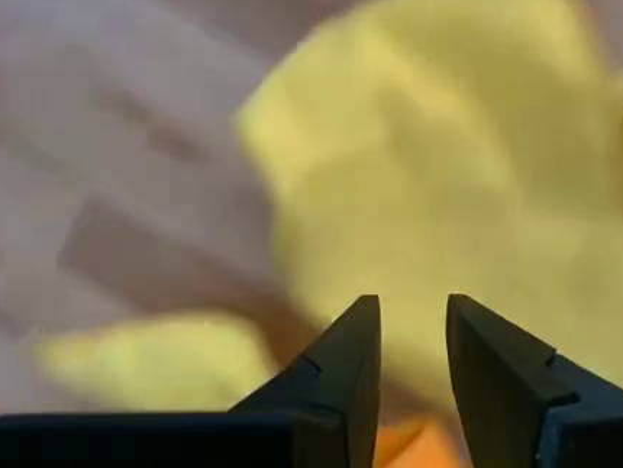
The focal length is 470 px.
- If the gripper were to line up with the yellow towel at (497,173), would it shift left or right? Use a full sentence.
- The side of the gripper that the yellow towel at (497,173) is on is the right.
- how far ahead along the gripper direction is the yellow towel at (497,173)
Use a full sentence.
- Looking down the gripper's axis, the fingertips are behind the yellow towel at (497,173) by 6.4 cm.
